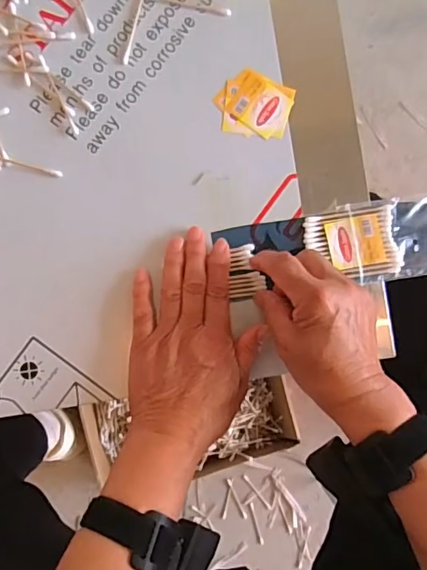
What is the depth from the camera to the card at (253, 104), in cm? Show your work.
Edges: (227, 89), (289, 119)
True span parallel to the image plane ≈ 5.7 cm
Apparent span = √((289 − 227)² + (119 − 89)²) = 69 px
Focal length ≈ 500 px
Distance from the camera = focal length × true span ÷ apparent span = 500 × 5.7 ÷ 69 = 41.3 cm
